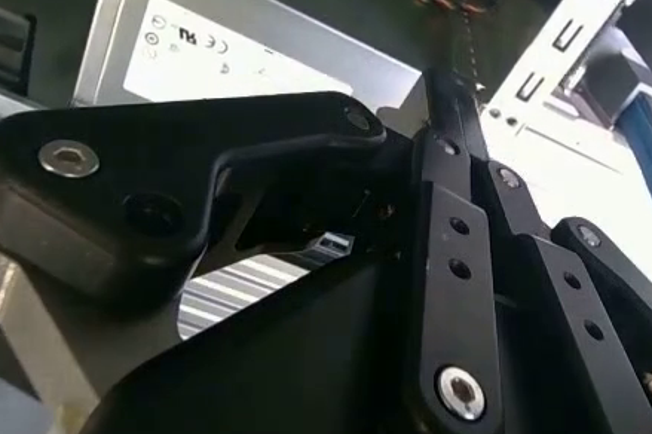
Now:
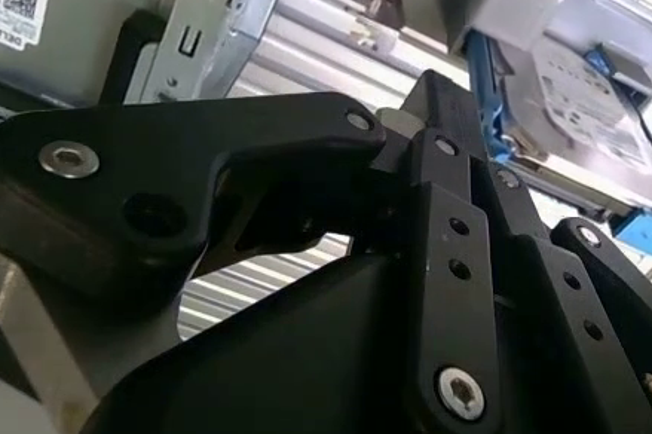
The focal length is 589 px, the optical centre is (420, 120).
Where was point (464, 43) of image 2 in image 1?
[618, 119]
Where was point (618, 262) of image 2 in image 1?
on the gripper
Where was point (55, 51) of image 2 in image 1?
hidden
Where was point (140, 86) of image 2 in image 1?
hidden
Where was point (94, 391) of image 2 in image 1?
on the gripper
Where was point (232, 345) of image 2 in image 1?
on the gripper
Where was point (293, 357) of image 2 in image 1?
on the gripper
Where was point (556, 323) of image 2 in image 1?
on the gripper
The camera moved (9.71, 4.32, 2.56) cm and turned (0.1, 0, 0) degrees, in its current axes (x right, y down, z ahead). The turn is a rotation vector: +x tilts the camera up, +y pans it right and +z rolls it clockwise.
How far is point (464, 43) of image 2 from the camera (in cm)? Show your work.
Match in image 1: (618, 119)
Lens distortion: small
Corrected for the turn = (618, 119) rotated by (-0.1, 0, 0) degrees = (618, 120)
Shift in x = 618 - 464 = 154 px
Pixels from centre = 618 - 420 = 198 px
Depth = (focal length * move right - pixels from centre * move ahead) / shift = (589 * 9.71 - 198 * 2.56) / 154 = (5719.19 - 506.88) / 154 = 5212.31 / 154 = 33.8 cm
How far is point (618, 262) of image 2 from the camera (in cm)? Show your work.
Match in image 1: it moves with the camera, so can't triangulate
Estimated depth ≈ 10.9 cm
